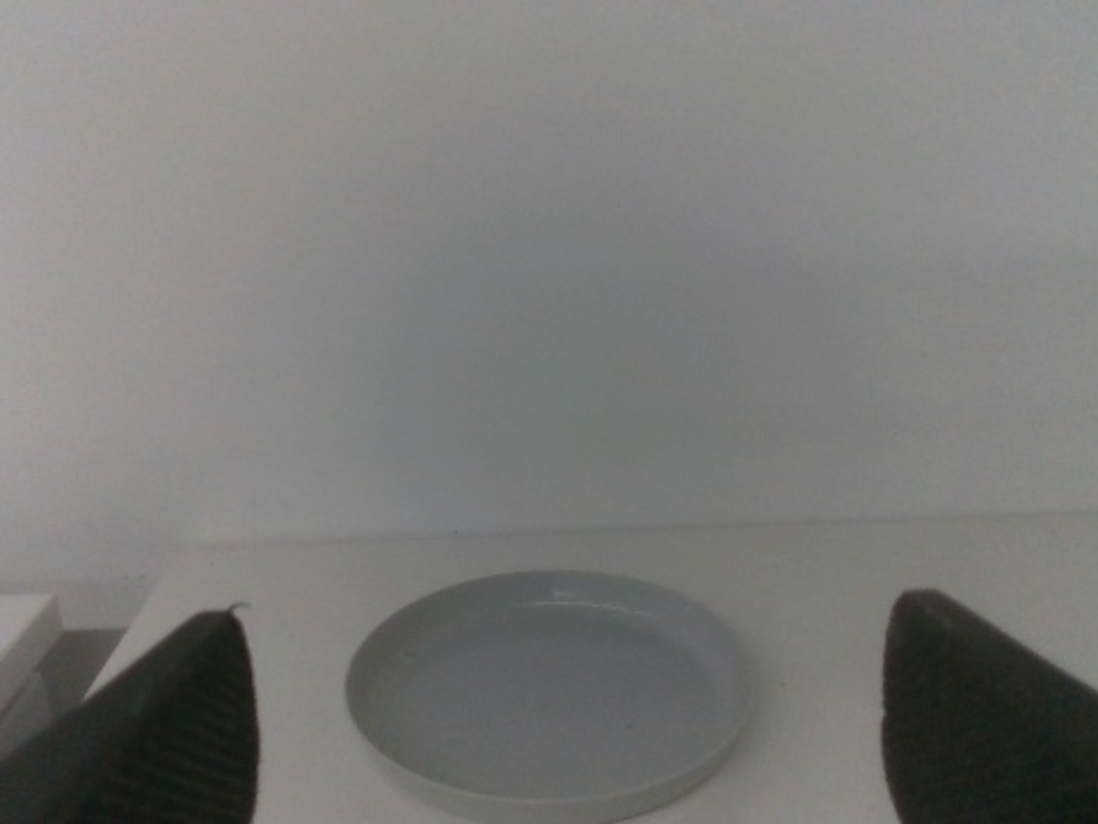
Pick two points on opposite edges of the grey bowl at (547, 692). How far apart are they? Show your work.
Actual span ≈ 18.0 cm
Edges: (346, 696), (753, 696)
Span in pixels = 753 − 346 = 407 px
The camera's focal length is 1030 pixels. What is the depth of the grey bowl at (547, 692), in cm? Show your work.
Depth = focal length × actual span / span in pixels = 1030 × 18.0 / 407 = 45.6 cm
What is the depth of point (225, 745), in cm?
10.8
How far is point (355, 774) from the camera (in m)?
0.429
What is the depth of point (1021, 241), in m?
0.606
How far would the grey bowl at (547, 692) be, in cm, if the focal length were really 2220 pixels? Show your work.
Depth = focal length × actual span / span in pixels = 2220 × 18.0 / 407 = 98.2 cm
